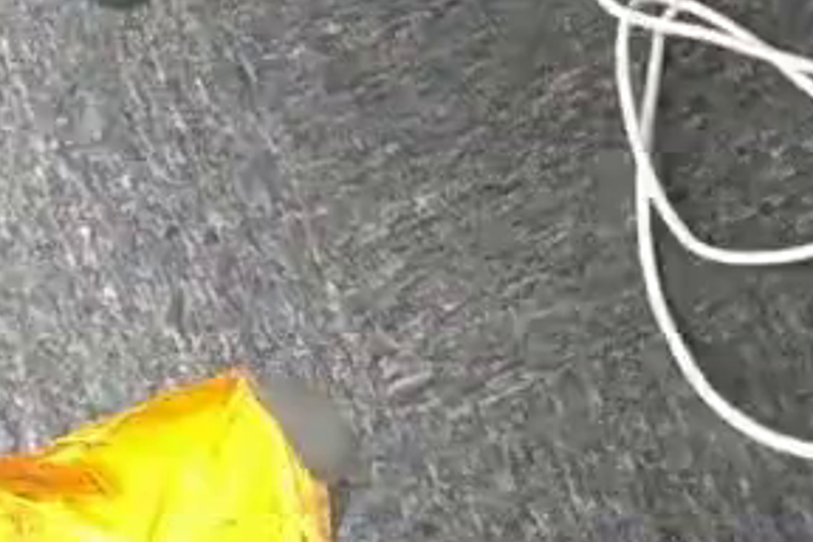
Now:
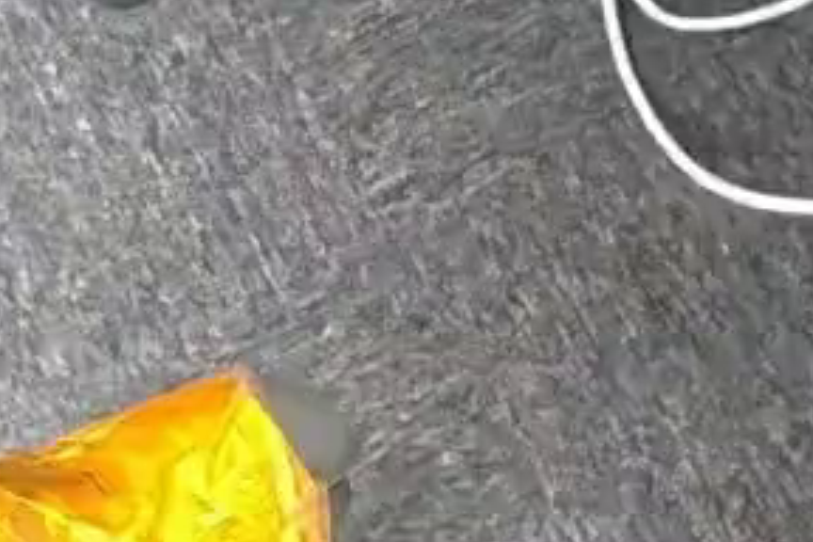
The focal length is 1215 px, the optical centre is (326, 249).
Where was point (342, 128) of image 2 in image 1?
[368, 323]
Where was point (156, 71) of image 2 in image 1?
[188, 247]
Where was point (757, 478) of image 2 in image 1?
out of view
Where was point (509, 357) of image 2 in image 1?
out of view
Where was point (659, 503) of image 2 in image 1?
out of view
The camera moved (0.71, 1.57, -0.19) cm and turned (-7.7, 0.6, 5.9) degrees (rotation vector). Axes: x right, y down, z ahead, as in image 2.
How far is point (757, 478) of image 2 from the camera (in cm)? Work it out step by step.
In image 1: out of view, so can't triangulate
Depth by eye ~ 62.2 cm
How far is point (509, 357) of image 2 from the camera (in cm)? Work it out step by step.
In image 1: out of view, so can't triangulate
Depth by eye ~ 66.0 cm
